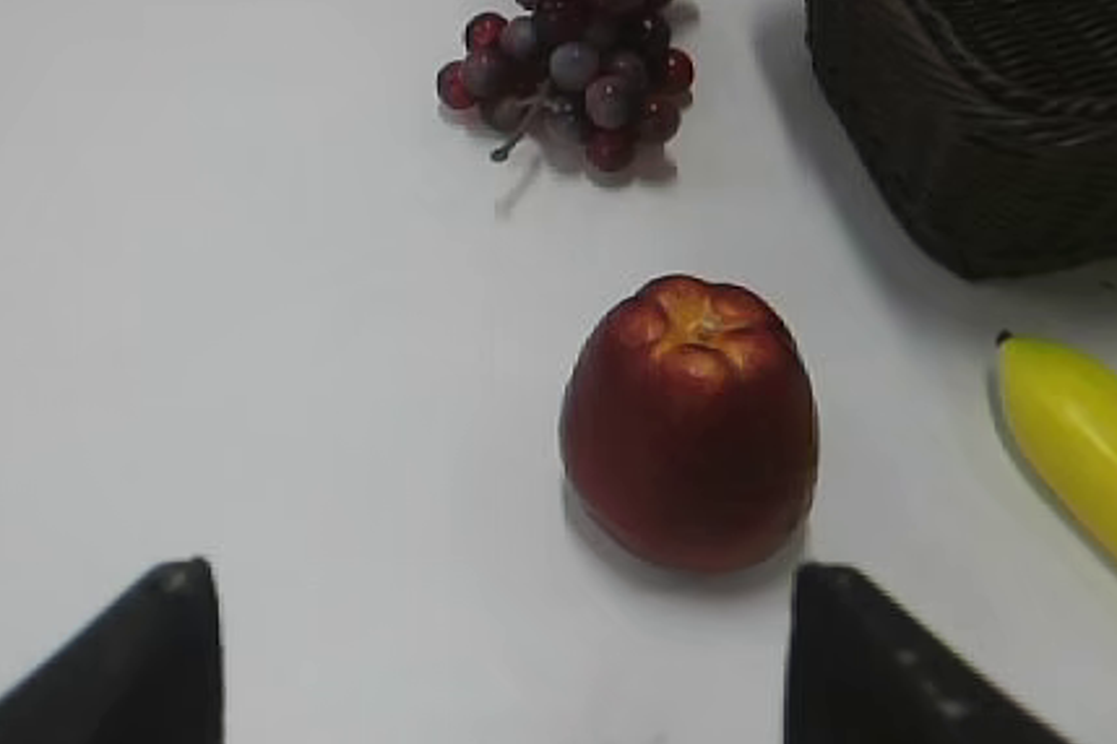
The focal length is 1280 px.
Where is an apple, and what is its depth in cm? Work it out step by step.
Location: (691, 430)
Opposite edges: (688, 277), (688, 571)
Apparent size = 571 − 277 = 294 px
Actual size ≈ 8.1 cm
Distance = focal length × actual size ÷ apparent size = 1280 × 8.1 ÷ 294 = 35.3 cm
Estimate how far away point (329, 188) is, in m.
0.464
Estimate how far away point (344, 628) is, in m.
0.359
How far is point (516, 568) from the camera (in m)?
0.372
